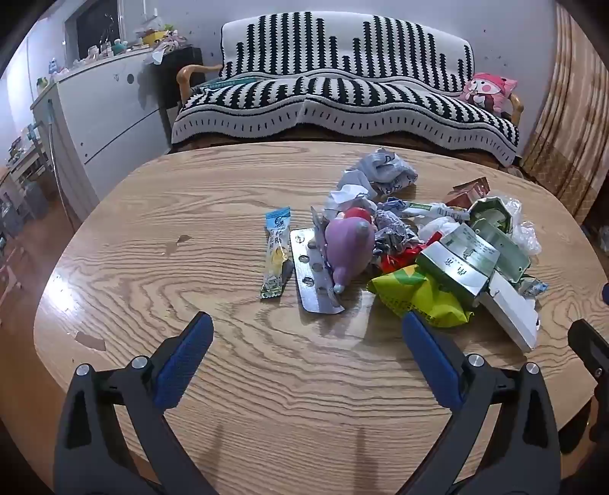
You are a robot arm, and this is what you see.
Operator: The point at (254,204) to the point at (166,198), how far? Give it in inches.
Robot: About 6.6 in
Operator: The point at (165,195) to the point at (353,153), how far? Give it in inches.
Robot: About 13.6 in
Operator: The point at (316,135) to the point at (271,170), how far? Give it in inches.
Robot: About 22.9 in
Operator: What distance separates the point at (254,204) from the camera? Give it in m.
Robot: About 0.309 m
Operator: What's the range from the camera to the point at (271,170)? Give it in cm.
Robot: About 36.8 cm
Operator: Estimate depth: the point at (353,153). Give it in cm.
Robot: About 40.6 cm
